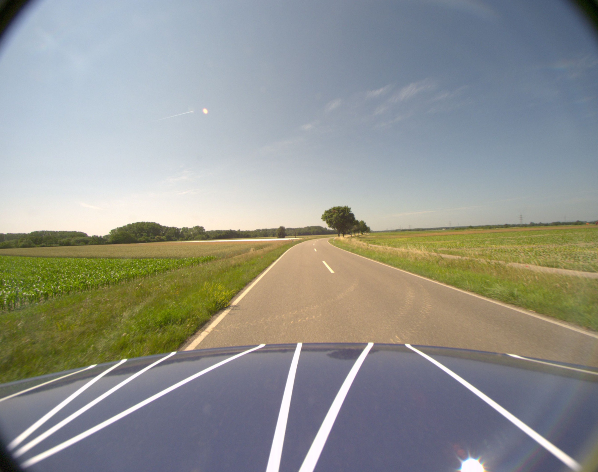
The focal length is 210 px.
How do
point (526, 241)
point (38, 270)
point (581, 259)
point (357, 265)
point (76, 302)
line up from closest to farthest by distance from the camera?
1. point (76, 302)
2. point (357, 265)
3. point (581, 259)
4. point (38, 270)
5. point (526, 241)

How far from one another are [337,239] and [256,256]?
30.3 metres

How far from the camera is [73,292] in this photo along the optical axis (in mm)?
8544

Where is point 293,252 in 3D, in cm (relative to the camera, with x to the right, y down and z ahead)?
(-69, 137, 2121)

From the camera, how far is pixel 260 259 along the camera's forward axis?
13.6 meters

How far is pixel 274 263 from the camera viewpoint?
13019 millimetres

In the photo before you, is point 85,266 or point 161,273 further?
point 85,266

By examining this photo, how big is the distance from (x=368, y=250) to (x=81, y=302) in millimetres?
18040

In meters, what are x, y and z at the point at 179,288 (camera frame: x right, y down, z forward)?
(-4.00, 1.66, 6.98)

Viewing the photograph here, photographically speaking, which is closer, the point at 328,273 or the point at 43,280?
the point at 328,273

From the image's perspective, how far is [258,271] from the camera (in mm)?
9195

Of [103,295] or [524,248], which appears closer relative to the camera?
[103,295]

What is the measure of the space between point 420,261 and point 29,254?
250 feet

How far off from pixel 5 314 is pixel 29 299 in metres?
2.36

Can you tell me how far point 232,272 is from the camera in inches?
374

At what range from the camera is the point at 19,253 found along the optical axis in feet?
164

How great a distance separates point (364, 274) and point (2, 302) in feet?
40.7

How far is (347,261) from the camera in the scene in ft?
44.5

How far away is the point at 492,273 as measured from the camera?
704 centimetres

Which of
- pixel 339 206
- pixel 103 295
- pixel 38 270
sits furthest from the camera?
pixel 339 206

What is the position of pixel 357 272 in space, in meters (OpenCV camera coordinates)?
(2.57, 1.51, 9.40)

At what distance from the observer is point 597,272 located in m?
9.27

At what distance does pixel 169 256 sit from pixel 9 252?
6878 cm
